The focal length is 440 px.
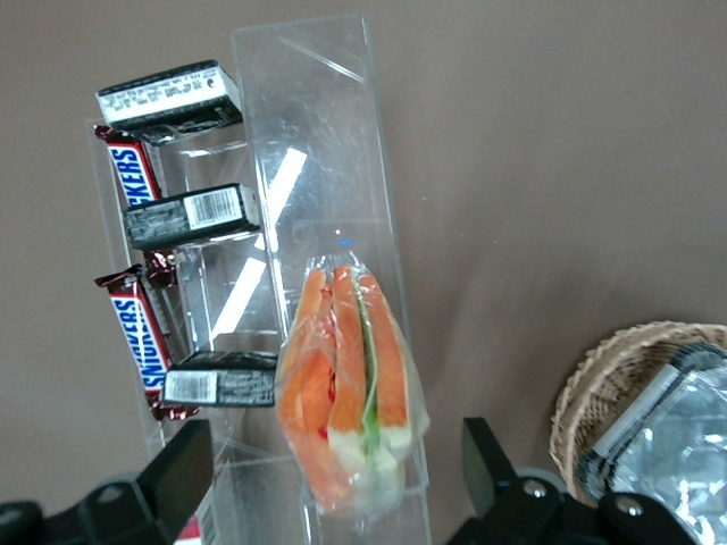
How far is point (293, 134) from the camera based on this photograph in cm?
25.6

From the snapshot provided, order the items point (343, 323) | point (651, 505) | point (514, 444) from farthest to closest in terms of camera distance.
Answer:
point (514, 444), point (343, 323), point (651, 505)

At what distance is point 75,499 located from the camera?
1.400 feet

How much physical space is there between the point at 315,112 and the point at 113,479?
15.99 inches

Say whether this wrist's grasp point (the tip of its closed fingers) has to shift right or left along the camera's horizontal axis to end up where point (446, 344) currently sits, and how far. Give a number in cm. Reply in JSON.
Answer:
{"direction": "right", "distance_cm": 8.4}

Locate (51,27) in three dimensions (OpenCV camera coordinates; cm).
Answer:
(-28.1, -21.8, 38.5)

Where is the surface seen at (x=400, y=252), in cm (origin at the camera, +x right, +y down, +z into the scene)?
(2.9, -1.9, 40.4)

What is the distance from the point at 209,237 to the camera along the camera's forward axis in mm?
274

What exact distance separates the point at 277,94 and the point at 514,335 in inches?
11.65

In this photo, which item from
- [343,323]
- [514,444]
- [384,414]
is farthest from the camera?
[514,444]

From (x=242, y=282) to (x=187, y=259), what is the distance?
2.03 inches

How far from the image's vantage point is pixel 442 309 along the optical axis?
409 millimetres

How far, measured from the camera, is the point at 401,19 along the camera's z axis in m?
0.385

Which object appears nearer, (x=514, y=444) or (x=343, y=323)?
(x=343, y=323)

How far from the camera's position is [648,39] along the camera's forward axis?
0.386 metres

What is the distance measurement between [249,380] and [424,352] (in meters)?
0.189

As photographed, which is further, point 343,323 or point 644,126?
point 644,126

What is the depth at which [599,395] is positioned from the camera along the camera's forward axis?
40.8cm

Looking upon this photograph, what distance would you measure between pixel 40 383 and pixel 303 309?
13.79 inches

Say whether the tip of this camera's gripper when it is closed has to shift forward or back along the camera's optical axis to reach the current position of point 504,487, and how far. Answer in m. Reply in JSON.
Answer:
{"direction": "back", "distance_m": 0.054}

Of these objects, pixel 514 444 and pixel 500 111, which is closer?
pixel 500 111

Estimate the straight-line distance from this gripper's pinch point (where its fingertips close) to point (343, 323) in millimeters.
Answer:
58

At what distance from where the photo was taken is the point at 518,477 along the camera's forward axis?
101mm

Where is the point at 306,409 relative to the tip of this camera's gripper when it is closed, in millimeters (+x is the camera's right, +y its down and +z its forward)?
(-15, 0, 15)

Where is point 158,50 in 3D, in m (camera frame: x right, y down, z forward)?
(-0.187, -0.199, 0.387)

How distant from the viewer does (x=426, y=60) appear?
0.388 m

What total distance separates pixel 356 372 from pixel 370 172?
0.427 feet
